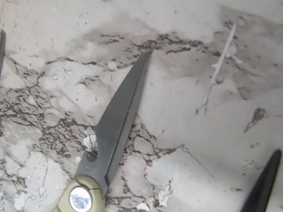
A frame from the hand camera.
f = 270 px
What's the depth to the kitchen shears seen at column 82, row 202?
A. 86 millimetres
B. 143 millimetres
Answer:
B
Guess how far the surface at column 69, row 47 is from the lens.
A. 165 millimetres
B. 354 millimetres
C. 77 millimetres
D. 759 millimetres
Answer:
A
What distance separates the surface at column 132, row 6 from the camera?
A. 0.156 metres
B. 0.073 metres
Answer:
A
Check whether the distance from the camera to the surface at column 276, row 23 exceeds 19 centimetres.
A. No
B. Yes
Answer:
A
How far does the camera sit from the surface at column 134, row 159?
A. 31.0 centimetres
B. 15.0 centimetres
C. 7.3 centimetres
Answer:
B
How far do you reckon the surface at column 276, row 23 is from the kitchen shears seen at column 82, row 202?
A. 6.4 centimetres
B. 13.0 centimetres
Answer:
B
